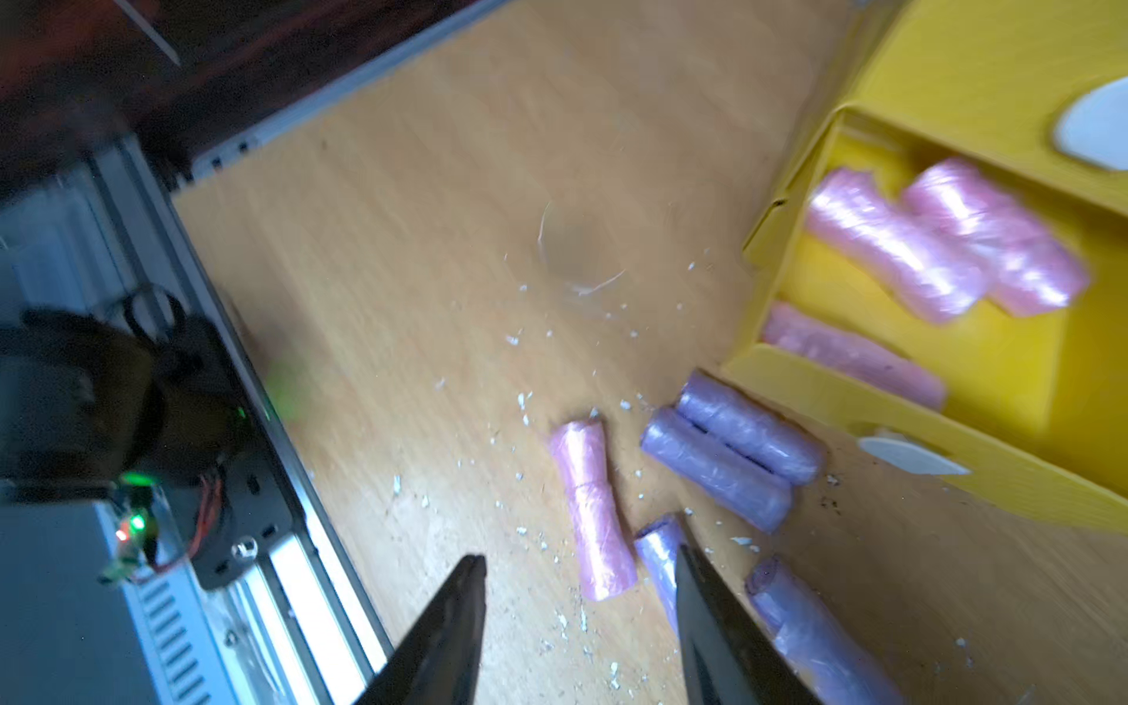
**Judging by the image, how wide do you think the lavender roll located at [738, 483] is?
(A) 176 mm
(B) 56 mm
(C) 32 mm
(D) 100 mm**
C

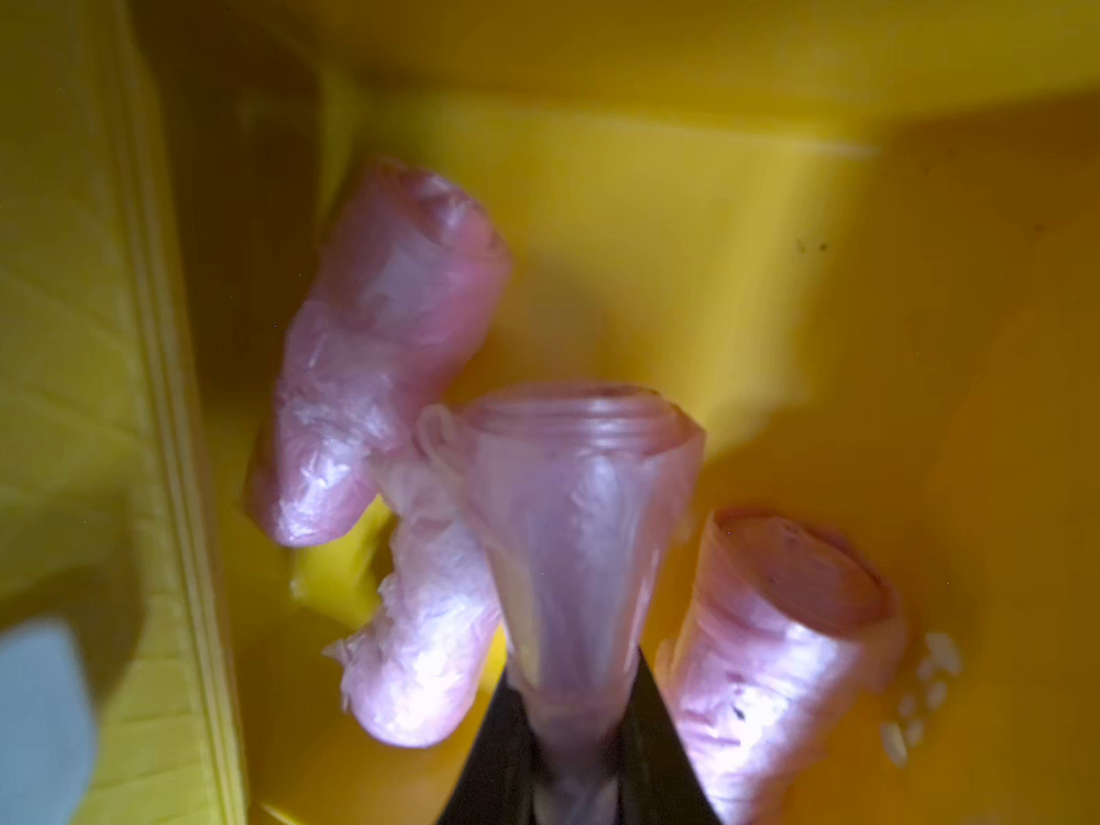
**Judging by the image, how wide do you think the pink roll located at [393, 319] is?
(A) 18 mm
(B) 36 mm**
B

